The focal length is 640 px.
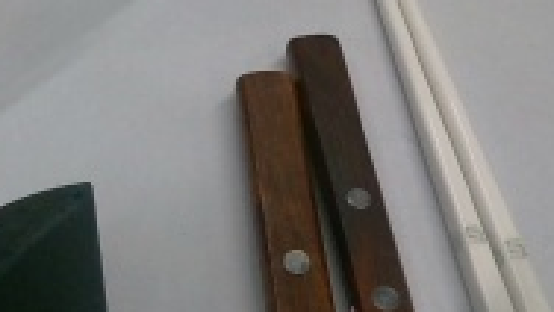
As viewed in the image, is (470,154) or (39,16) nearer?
(470,154)

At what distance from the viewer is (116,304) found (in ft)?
0.468

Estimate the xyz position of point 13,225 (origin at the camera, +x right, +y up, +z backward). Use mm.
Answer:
(-29, -8, -73)

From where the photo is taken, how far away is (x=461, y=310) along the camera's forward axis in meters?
0.145

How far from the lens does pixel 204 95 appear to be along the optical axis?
18.5 centimetres

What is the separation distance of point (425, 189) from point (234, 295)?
0.058 metres

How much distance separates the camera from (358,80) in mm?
192

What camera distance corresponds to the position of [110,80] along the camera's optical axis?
187mm

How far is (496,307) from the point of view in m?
0.140

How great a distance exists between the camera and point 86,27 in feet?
0.659

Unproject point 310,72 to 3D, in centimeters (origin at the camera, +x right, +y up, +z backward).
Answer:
(1.0, 2.3, -17.9)

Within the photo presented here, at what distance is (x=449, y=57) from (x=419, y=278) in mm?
84

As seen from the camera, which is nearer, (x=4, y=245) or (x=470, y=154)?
(x=4, y=245)

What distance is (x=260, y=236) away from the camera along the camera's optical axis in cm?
14.7

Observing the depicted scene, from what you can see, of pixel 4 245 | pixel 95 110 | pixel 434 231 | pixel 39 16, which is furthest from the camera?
pixel 39 16

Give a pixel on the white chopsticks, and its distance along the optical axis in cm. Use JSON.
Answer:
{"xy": [446, 133], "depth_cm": 18.0}

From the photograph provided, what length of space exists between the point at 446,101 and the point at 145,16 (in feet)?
0.318

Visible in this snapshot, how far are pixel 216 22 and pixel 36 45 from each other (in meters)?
0.053
